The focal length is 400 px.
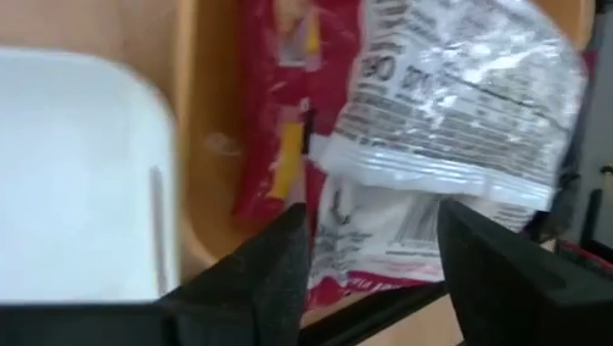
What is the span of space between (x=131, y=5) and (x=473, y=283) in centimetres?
16.8

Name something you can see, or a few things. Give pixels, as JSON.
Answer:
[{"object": "silver-and-red noodle packet", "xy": [457, 83]}]

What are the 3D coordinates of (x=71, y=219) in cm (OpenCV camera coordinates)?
(-10.3, 2.0, 18.1)

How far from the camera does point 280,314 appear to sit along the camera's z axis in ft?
0.232

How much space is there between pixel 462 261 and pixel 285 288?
0.042 meters

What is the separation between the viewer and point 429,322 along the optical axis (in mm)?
371

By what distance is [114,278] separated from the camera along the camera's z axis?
0.652 ft

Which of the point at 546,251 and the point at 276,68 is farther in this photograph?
the point at 276,68

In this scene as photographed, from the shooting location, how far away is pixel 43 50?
16.0 centimetres

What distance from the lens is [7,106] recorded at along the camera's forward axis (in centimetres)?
16.0

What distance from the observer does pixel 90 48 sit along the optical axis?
168 millimetres

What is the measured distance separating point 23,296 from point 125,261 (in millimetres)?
41

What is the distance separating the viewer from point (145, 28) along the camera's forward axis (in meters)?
0.174

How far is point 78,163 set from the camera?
0.175 metres

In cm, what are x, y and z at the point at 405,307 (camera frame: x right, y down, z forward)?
(8.4, 11.3, 33.2)

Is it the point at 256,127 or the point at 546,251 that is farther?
the point at 256,127

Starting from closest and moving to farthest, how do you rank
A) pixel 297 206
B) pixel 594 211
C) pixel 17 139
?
pixel 297 206
pixel 17 139
pixel 594 211
